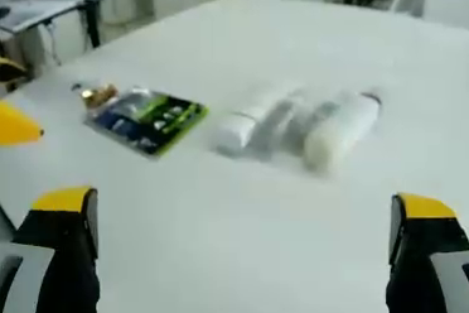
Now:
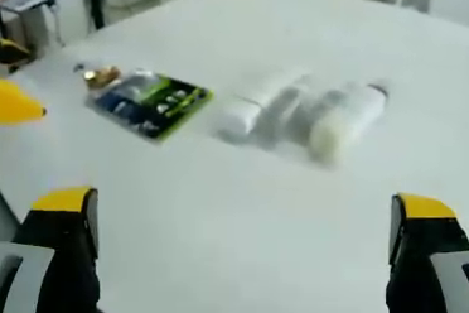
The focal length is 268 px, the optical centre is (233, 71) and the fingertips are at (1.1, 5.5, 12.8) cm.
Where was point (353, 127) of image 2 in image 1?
[347, 137]
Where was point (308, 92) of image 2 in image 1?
[302, 104]
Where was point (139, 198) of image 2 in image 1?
[138, 212]
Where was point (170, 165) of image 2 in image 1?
[169, 180]
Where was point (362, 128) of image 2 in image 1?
[356, 137]
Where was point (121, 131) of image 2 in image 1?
[120, 148]
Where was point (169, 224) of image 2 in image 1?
[168, 235]
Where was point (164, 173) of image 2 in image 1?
[163, 187]
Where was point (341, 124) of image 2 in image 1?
[334, 134]
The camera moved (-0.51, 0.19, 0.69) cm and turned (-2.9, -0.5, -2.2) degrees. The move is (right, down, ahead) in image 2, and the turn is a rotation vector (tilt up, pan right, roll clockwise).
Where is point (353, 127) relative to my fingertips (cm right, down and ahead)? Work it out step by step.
Same point in image 1: (347, 137)
Lens distortion: too large to triangulate
Estimated depth ≈ 26.0 cm
Right of the camera ≈ 12.7 cm
Down from the camera ≈ 6.0 cm
From the fingertips = (right, down, depth) − fingertips = (12.7, 6.0, 26.0) − (1.1, 5.5, 12.8) = (11.6, 0.5, 13.2) cm
Between the fingers? no
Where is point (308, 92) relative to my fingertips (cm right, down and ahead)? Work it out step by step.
Same point in image 1: (302, 104)
Lens distortion: small
With the camera's turn undone = (302, 104) rotated by (2.9, 0.5, 2.2) degrees = (303, 93)
Disparity in x = 303 − 308 = -5 px, too small to triangulate
Estimated depth ≈ 32.9 cm
Right of the camera ≈ 9.4 cm
Down from the camera ≈ 2.7 cm
From the fingertips = (right, down, depth) − fingertips = (9.4, 2.7, 32.9) − (1.1, 5.5, 12.8) = (8.3, -2.8, 20.1) cm
Between the fingers? no
